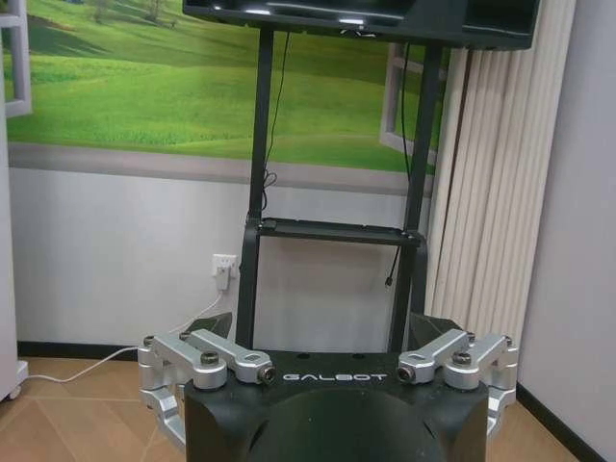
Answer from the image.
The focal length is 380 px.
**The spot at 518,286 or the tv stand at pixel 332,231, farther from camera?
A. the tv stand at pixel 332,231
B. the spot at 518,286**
B

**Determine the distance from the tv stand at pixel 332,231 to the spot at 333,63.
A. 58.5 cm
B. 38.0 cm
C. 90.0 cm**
A

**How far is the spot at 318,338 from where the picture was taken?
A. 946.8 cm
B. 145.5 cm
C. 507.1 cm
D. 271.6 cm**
B

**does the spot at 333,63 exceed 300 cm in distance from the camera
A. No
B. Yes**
A

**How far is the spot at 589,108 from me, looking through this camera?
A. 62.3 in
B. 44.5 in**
B

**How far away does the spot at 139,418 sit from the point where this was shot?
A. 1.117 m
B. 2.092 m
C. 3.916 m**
A

